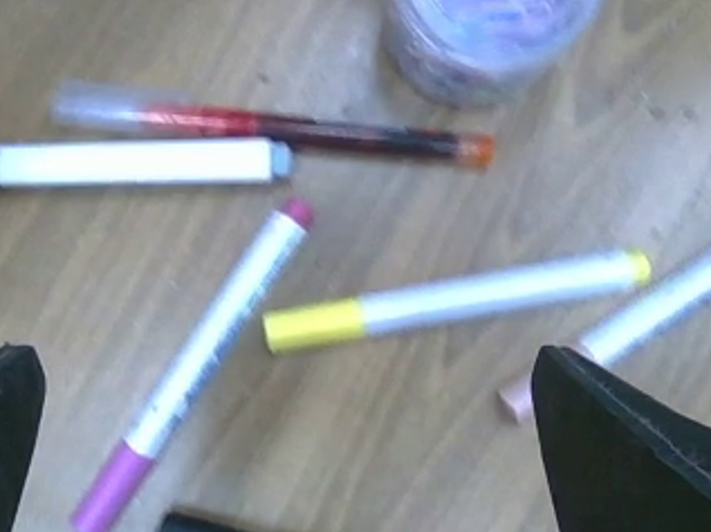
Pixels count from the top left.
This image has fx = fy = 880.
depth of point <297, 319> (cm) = 27
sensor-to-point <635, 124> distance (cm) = 29
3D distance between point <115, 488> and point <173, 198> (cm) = 9
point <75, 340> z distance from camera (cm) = 28
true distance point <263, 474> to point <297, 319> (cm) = 5
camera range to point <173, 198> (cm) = 28
